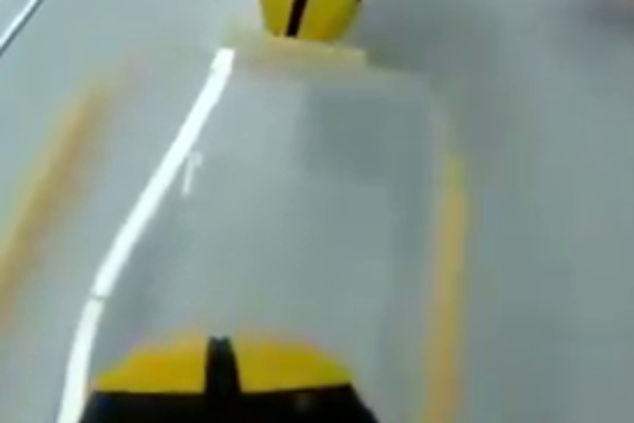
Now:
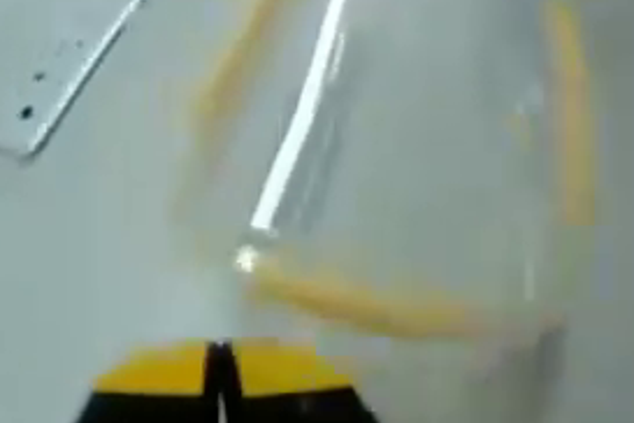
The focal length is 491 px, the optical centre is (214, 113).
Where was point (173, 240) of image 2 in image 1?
out of view
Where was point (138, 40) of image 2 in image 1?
out of view
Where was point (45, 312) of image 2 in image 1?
out of view
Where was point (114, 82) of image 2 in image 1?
out of view
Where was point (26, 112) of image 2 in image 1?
out of view
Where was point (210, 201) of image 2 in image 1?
[19, 365]
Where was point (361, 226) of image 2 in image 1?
hidden
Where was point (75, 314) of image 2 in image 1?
out of view
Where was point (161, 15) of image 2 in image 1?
out of view
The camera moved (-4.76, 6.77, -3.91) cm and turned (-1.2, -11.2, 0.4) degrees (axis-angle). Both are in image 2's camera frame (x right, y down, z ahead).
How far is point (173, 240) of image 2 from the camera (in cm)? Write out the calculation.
Match in image 1: out of view, so can't triangulate
Depth by eye ≈ 23.6 cm
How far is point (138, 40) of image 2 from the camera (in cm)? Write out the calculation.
Match in image 1: out of view, so can't triangulate
Depth by eye ≈ 34.4 cm
